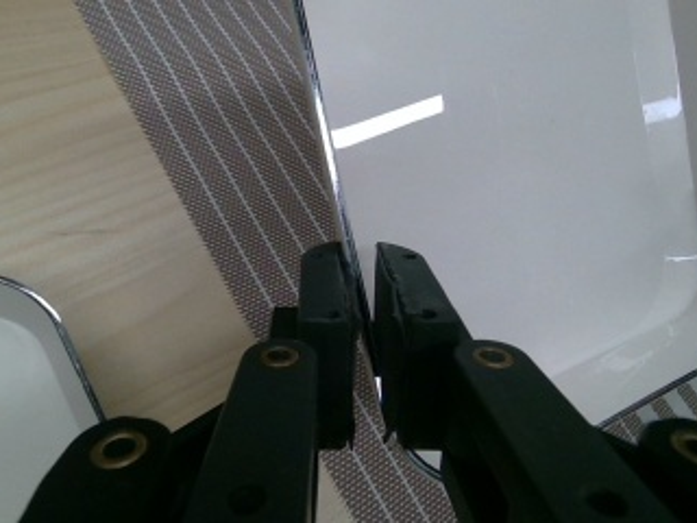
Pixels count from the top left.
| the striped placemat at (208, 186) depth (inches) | 8.1 |
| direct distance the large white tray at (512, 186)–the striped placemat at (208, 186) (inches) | 5.0 |
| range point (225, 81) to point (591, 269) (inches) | 7.2 |
